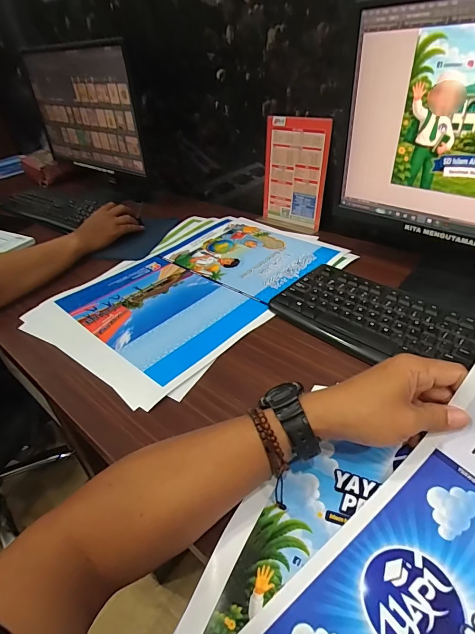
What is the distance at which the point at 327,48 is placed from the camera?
0.621 metres

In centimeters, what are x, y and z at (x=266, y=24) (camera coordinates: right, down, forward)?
(5.4, -54.4, 66.3)

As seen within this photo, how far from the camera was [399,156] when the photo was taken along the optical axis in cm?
52.8

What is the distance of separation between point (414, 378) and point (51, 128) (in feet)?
4.212

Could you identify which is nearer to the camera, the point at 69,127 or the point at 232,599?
the point at 232,599

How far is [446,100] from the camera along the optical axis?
1.503ft

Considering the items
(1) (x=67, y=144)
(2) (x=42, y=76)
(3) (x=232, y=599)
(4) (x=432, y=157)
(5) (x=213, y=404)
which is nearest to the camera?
(3) (x=232, y=599)

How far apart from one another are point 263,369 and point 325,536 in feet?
0.704

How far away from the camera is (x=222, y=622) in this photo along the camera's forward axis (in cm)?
26.5

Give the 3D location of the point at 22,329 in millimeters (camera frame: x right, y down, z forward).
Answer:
(-339, 20, 562)

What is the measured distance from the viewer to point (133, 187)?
102.0cm

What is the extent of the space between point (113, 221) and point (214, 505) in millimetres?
657

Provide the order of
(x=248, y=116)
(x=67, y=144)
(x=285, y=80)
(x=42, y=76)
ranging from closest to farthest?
(x=285, y=80)
(x=248, y=116)
(x=42, y=76)
(x=67, y=144)

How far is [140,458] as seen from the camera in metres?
0.301

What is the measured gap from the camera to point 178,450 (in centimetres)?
29.5

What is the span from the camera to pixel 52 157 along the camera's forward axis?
1225 mm

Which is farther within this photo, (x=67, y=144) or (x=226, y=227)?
(x=67, y=144)

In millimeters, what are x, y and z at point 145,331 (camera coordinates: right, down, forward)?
(-137, 22, 530)

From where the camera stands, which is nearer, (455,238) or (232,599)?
(232,599)

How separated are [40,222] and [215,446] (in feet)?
3.092

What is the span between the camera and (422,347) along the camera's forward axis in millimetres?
438

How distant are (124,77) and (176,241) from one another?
0.381 meters

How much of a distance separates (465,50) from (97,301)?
0.618m
